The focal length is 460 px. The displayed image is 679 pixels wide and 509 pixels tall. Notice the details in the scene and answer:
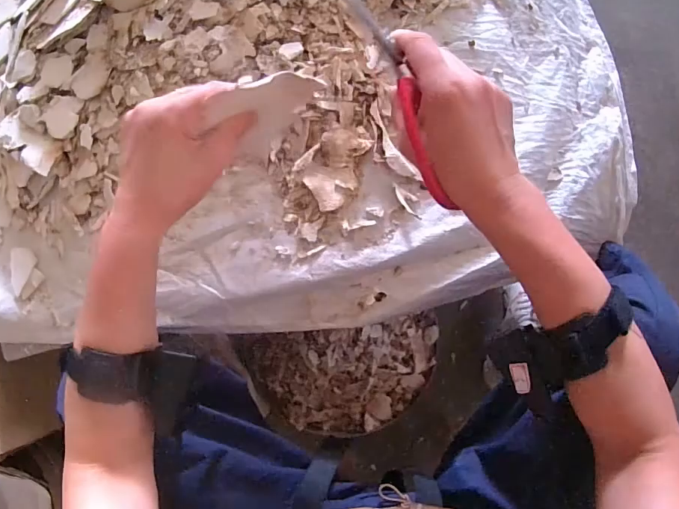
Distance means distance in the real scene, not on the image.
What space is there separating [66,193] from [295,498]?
433 millimetres

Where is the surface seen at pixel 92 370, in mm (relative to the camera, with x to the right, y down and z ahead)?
(-164, 76, 268)

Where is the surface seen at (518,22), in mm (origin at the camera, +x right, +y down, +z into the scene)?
(211, -261, 441)

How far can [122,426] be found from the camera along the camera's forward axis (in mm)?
274

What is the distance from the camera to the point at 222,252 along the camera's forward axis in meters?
0.461

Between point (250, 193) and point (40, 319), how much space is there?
0.309 m

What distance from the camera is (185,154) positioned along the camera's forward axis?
10.23 inches

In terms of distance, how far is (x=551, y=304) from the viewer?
26.3cm

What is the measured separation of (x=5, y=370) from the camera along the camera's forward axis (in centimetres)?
49.3

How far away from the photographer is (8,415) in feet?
1.601

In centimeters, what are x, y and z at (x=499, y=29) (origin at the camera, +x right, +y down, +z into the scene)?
(18.5, -24.8, 44.4)

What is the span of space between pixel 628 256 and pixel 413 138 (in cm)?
27.5

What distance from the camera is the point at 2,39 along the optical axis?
1.565 ft

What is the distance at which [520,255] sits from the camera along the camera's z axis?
0.869 feet

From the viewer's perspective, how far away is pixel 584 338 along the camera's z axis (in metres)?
0.252

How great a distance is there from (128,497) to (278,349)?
0.430 metres
